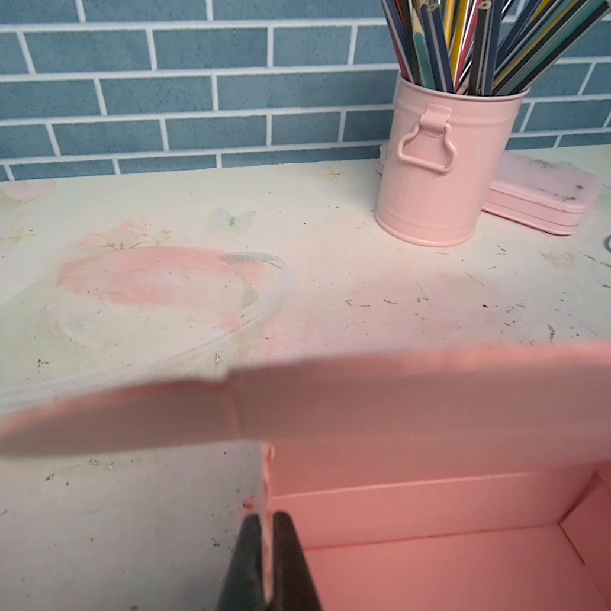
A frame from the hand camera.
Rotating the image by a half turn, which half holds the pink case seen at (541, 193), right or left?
Left
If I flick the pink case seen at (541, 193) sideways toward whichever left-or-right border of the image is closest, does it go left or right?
Right
